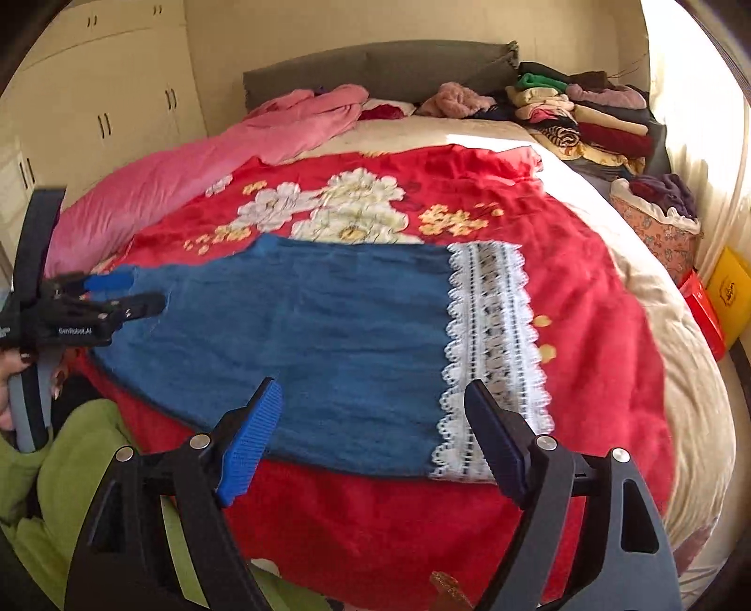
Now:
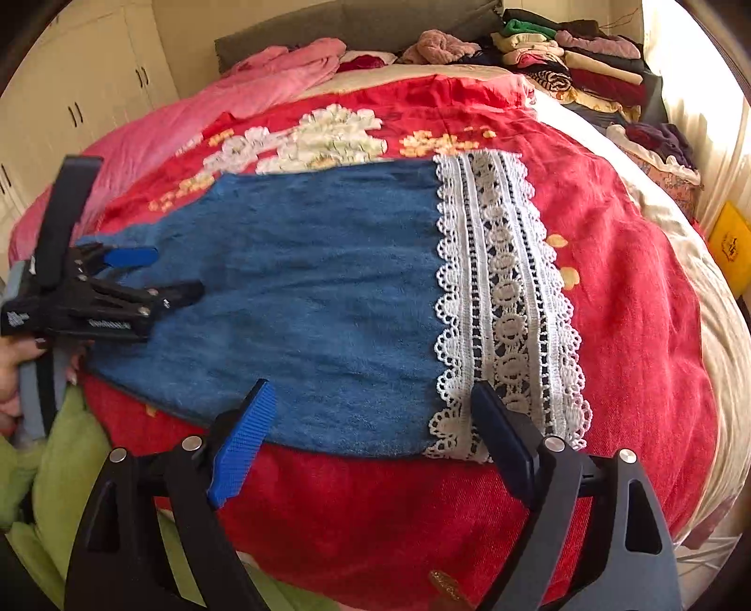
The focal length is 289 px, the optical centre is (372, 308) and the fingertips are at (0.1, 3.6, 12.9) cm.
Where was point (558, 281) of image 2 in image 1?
[536, 357]
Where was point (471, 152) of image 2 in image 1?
[479, 241]
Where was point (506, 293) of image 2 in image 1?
[497, 363]
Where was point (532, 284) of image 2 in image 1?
[516, 359]
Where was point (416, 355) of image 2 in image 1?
[424, 405]
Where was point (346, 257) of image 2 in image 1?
[374, 330]
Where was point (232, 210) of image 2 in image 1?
[275, 272]
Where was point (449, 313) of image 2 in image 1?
[452, 377]
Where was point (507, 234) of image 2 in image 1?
[501, 319]
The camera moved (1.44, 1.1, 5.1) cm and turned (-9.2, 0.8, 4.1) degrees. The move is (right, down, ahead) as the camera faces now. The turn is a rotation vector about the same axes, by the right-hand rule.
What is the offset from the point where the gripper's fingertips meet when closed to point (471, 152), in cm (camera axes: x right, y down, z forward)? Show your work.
Match in image 1: (479, 241)
Lens distortion: too large to triangulate
Estimated depth ≈ 18.9 cm
Right of the camera ≈ 7.6 cm
Down from the camera ≈ -12.0 cm
From the fingertips = (right, down, depth) − fingertips = (7.6, -12.0, 18.9) − (0.1, 3.6, 12.9) = (7.5, -15.6, 6.0) cm
Between the fingers? no
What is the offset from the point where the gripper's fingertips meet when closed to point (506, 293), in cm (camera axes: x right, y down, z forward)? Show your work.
Match in image 1: (497, 363)
Lens distortion: too large to triangulate
Estimated depth ≈ 12.5 cm
Right of the camera ≈ 6.3 cm
Down from the camera ≈ -0.7 cm
From the fingertips = (right, down, depth) − fingertips = (6.3, -0.7, 12.5) − (0.1, 3.6, 12.9) = (6.2, -4.3, -0.4) cm
Between the fingers? no
